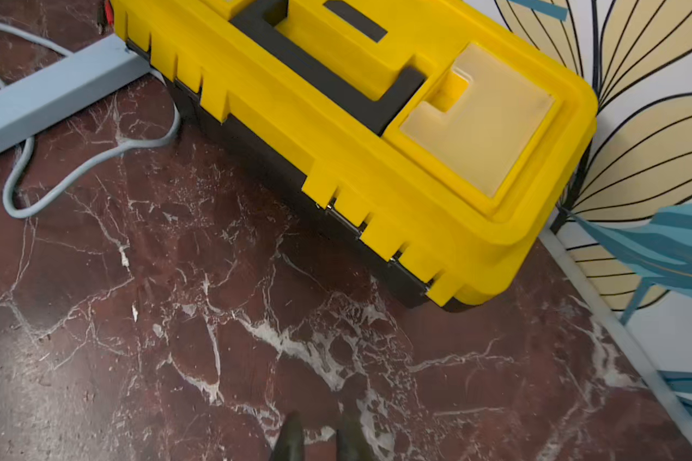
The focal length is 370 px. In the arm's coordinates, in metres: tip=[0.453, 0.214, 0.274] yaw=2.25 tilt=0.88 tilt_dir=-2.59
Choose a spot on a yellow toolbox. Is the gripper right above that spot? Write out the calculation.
Yellow toolbox: pixel (423, 130)
Where the gripper would land: (276, 399)
Gap right in the image ≈ 0.075 m
Gap up in the image ≈ 0.148 m
Image right, in the arm's axes = (cos(yaw), sin(yaw)) = (cos(2.25), sin(2.25)) = (-0.628, 0.778)
Image up, in the arm's axes = (-sin(yaw), cos(yaw)) = (-0.778, -0.628)
Move = gap right × image right + gap up × image up = 0.075 × (-0.628, 0.778) + 0.148 × (-0.778, -0.628) = (-0.162, -0.035) m
Target = tip + move = (0.453, 0.214) + (-0.162, -0.035) = (0.291, 0.179) m
Distance to move = √((-0.162)² + (-0.035)²) = 0.166 m
Lined up (within 0.02 m)? 0.166 ≥ 0.02, so no
